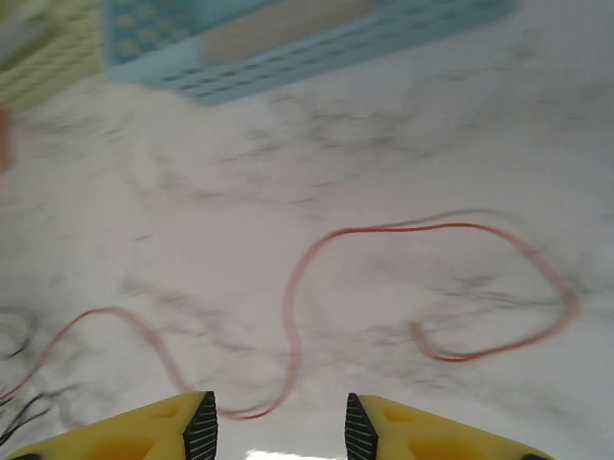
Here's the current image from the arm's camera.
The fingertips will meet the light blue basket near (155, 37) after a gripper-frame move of 78 millimeters to the left, 83 millimeters up and 215 millimeters forward.
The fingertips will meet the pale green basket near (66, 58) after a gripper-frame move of 165 millimeters to the left, 71 millimeters up and 276 millimeters forward.
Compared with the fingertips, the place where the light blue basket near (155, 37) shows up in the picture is higher.
